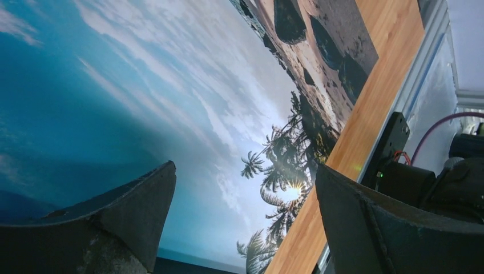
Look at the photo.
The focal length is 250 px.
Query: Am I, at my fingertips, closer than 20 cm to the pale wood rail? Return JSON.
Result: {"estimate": false}
